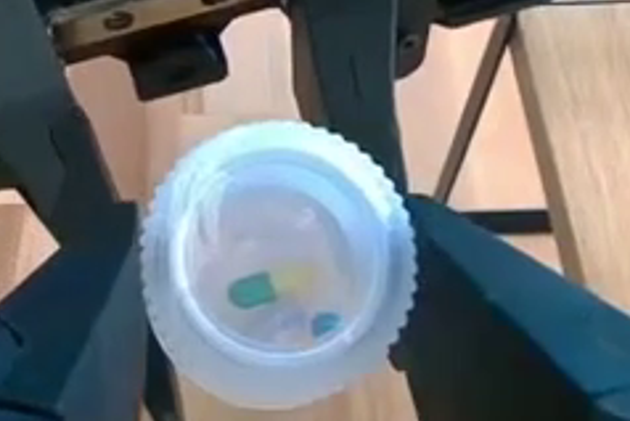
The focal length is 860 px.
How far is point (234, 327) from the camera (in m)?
0.100
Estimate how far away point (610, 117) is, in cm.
23.4
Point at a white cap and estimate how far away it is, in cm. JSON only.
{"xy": [276, 242], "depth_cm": 10.0}
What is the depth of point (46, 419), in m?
0.058
